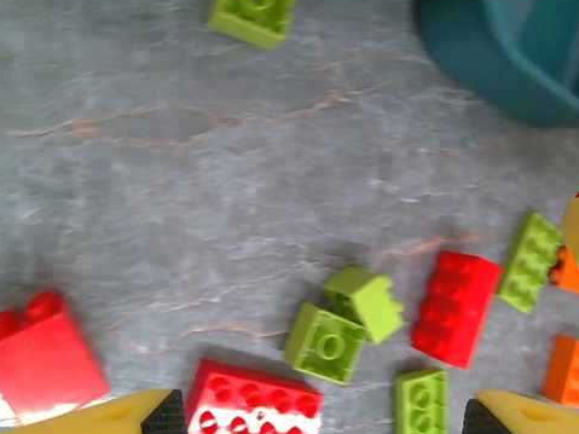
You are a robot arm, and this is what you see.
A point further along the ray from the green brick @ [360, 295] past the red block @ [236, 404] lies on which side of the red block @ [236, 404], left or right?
left
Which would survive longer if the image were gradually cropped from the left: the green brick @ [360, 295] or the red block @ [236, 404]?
the green brick
